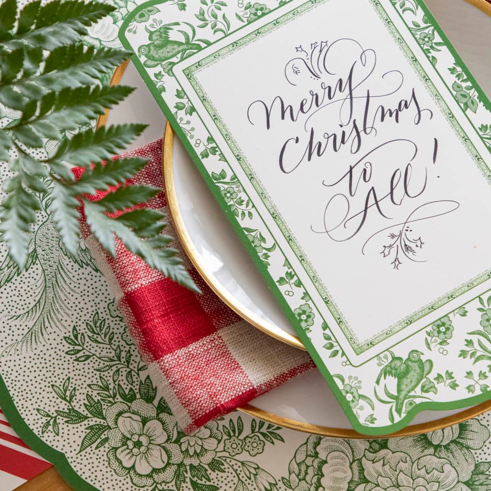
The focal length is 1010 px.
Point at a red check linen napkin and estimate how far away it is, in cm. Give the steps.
Location: (194, 331)
Edge pixels: (79, 171), (241, 405)
Size in the image = sqrt((241 - 79)^2 + (405 - 171)^2) = 285 px
Actual size ≈ 15.1 cm
Depth = focal length * actual size / size in the image = 1010 * 15.1 / 285 = 53.5 cm
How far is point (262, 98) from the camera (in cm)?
53.0
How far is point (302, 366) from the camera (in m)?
0.53
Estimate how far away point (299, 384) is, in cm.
53.5
